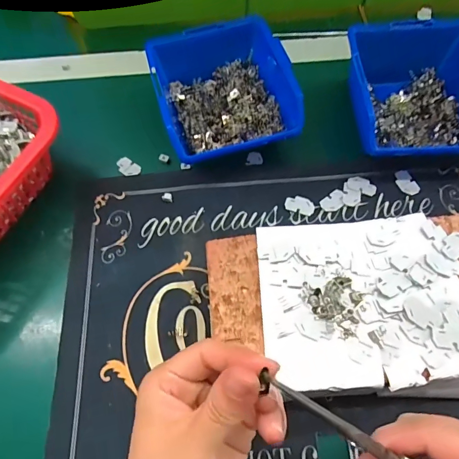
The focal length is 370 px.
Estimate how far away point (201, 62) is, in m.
0.331
